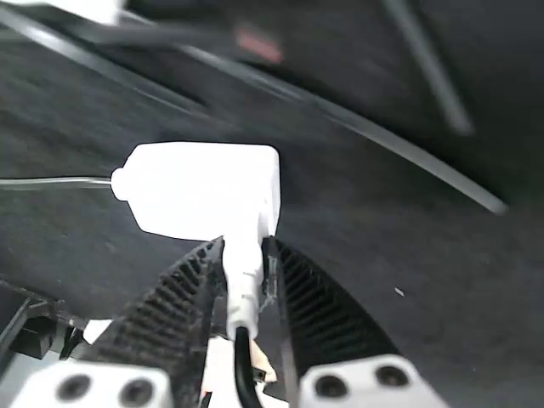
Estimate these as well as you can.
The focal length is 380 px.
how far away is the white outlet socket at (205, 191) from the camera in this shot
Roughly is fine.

127 millimetres

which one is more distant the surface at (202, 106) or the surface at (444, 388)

the surface at (444, 388)

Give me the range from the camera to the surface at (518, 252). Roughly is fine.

140 millimetres

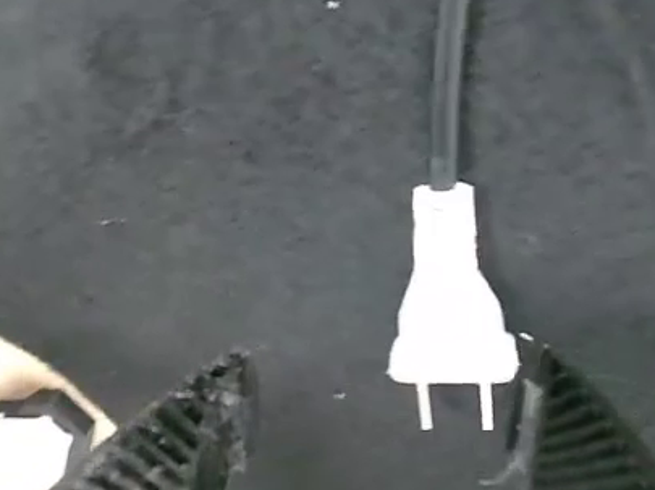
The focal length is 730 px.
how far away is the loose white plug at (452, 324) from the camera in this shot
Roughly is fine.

150 millimetres

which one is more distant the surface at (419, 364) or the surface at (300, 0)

the surface at (419, 364)

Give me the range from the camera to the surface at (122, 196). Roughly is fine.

150 millimetres

